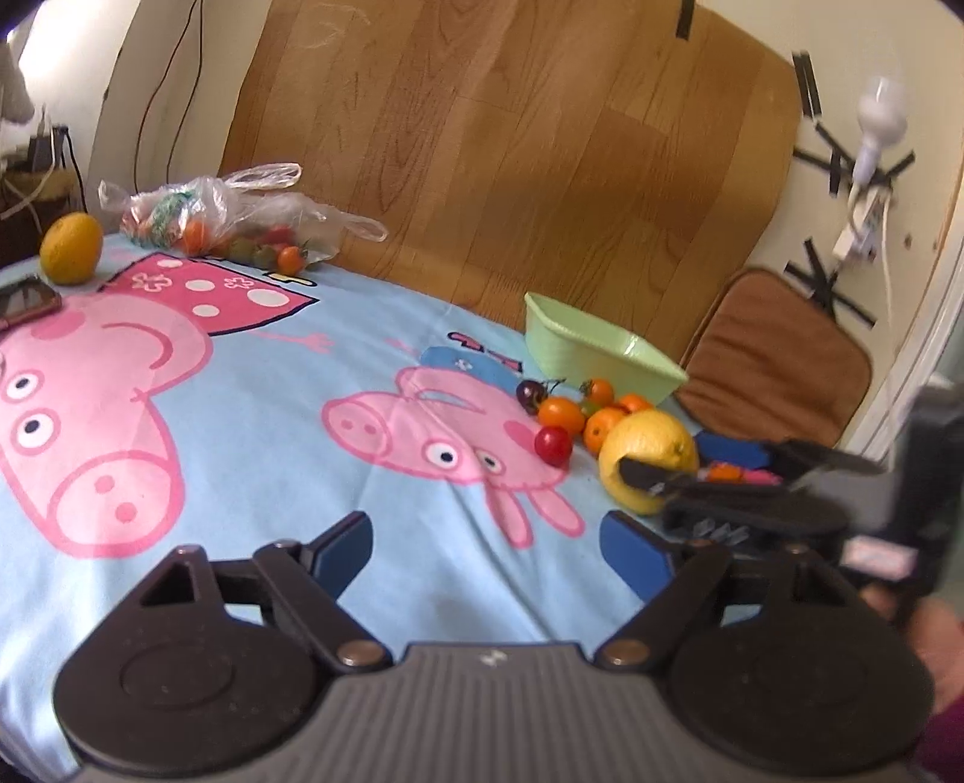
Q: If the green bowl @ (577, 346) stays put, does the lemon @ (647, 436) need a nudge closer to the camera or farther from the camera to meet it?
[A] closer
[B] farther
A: B
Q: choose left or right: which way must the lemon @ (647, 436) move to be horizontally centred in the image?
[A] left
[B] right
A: A
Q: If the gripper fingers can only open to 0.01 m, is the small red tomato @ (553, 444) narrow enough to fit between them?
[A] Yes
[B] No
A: B
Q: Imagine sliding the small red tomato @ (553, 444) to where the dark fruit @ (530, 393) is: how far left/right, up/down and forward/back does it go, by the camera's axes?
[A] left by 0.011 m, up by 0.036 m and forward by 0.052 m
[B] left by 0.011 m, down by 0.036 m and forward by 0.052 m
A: A
